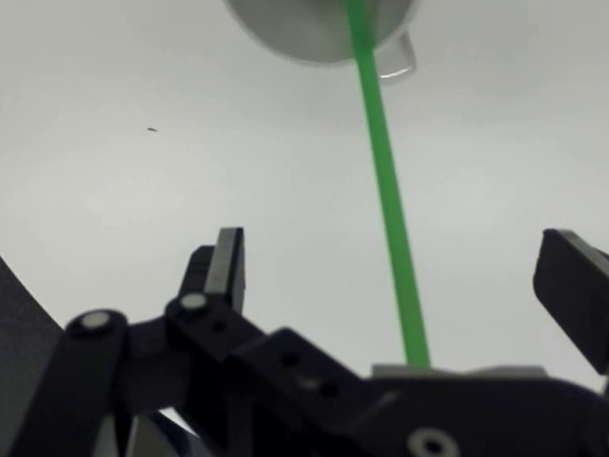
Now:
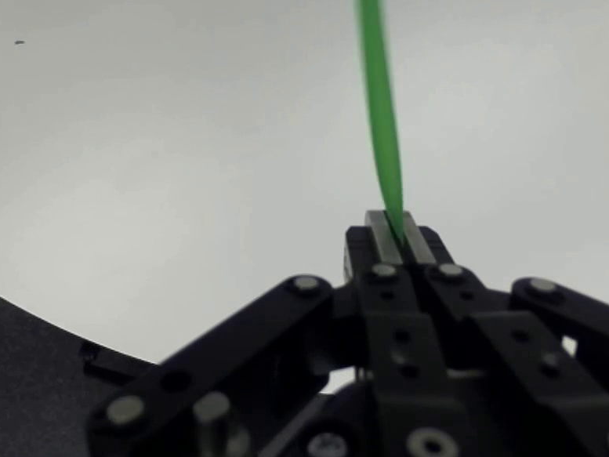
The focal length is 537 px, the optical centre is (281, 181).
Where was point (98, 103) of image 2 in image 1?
[199, 199]
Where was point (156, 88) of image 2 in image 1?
[257, 207]
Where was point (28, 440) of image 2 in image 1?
out of view
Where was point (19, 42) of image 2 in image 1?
[151, 129]
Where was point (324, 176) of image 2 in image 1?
[380, 329]
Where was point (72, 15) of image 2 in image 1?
[209, 126]
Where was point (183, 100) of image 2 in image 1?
[278, 225]
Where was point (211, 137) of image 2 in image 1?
[289, 261]
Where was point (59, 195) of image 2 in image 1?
[129, 252]
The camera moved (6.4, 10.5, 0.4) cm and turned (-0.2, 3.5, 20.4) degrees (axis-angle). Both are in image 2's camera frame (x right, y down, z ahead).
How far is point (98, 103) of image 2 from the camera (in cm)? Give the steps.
Same point in image 1: (199, 199)
Lens distortion: small
With the camera's turn undone = (199, 199) rotated by (0.2, -3.5, -20.4) degrees = (177, 231)
Parallax in y = 231 − 103 = 128 px
Pixels from centre = 231 − 181 = 50 px
Depth = (focal length × move down − pixels from centre × move ahead) / parallax = (537 × 10.5 − 50 × 0.4) / 128 = (5638.5 − 20) / 128 = 5618.5 / 128 = 43.9 cm
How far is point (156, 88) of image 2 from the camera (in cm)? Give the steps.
Same point in image 1: (257, 207)
Lens distortion: small
With the camera's turn undone = (257, 207) rotated by (0.2, -3.5, -20.4) degrees = (235, 218)
Parallax in y = 218 − 88 = 130 px
Pixels from centre = 218 − 181 = 37 px
Depth = (focal length × move down − pixels from centre × move ahead) / parallax = (537 × 10.5 − 37 × 0.4) / 130 = (5638.5 − 14.8) / 130 = 5623.7 / 130 = 43.3 cm
